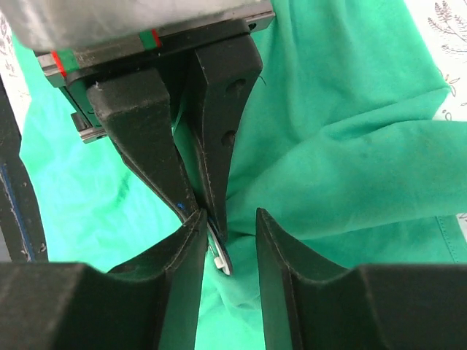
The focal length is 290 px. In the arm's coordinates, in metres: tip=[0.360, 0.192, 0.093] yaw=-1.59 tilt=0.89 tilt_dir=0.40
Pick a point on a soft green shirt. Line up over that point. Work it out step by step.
Soft green shirt: pixel (350, 146)
Where the gripper would land: (262, 202)
Offset right in the image ≈ 0.052 m
Offset up in the image ≈ 0.036 m
Image right, in the arm's axes = (cos(yaw), sin(yaw)) = (cos(-1.59), sin(-1.59)) = (-0.019, -1.000)
Image up, in the arm's axes = (-sin(yaw), cos(yaw)) = (1.000, -0.019)
Move = offset right × image right + offset up × image up = 0.052 × (-0.019, -1.000) + 0.036 × (1.000, -0.019) = (0.035, -0.053) m
Goal = tip + move = (0.360, 0.192) + (0.035, -0.053) = (0.395, 0.139) m
Distance to move = √(0.035² + (-0.053)²) = 0.064 m
Lined up before moving (within 0.02 m)? 0.064 ≥ 0.02, so no
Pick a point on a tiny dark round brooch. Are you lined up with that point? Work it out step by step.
Tiny dark round brooch: pixel (221, 259)
Where the gripper would land: (262, 202)
Offset right in the image ≈ -0.008 m
Offset up in the image ≈ -0.027 m
Image right, in the arm's axes = (cos(yaw), sin(yaw)) = (cos(-1.59), sin(-1.59)) = (-0.019, -1.000)
Image up, in the arm's axes = (-sin(yaw), cos(yaw)) = (1.000, -0.019)
Move = offset right × image right + offset up × image up = -0.008 × (-0.019, -1.000) + (-0.027) × (1.000, -0.019) = (-0.027, 0.009) m
Goal = tip + move = (0.360, 0.192) + (-0.027, 0.009) = (0.333, 0.201) m
Distance to move = √((-0.027)² + 0.009²) = 0.028 m
Lined up (within 0.02 m)? 0.028 ≥ 0.02, so no
